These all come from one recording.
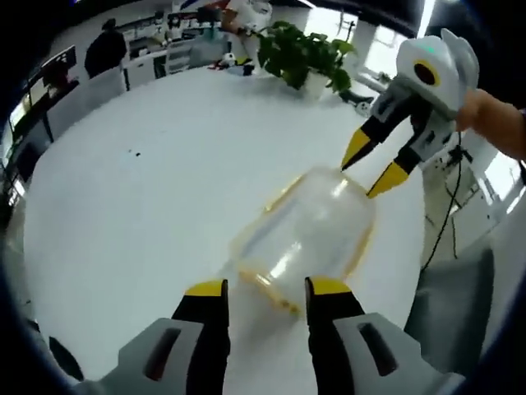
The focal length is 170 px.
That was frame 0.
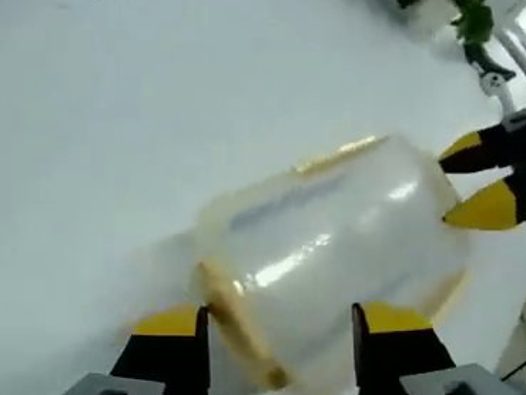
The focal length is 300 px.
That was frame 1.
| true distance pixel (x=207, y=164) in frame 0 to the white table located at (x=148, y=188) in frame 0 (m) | 0.114 |
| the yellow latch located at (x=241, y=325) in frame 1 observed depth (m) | 0.116 |
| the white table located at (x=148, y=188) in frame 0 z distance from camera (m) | 0.242 |
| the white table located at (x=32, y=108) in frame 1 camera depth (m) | 0.177 |
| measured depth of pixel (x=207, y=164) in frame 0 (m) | 0.291 |
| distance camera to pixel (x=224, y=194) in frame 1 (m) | 0.212 |
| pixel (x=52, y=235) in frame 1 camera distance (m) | 0.156 |
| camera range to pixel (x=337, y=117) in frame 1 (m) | 0.289 |
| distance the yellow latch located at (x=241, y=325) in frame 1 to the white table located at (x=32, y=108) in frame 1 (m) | 0.216 |
